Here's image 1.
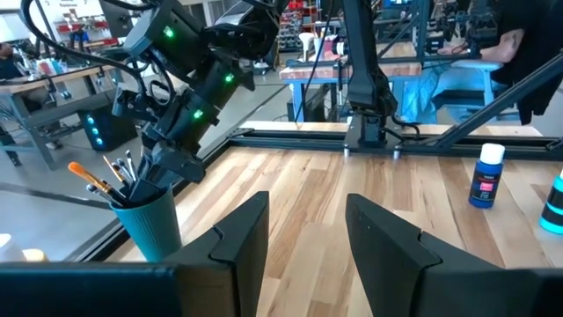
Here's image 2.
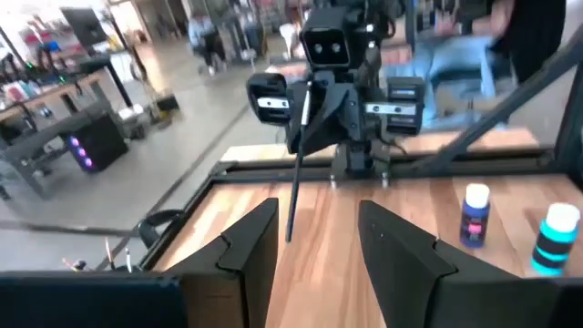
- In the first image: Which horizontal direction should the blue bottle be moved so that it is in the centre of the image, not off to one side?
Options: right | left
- left
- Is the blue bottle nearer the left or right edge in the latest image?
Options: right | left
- right
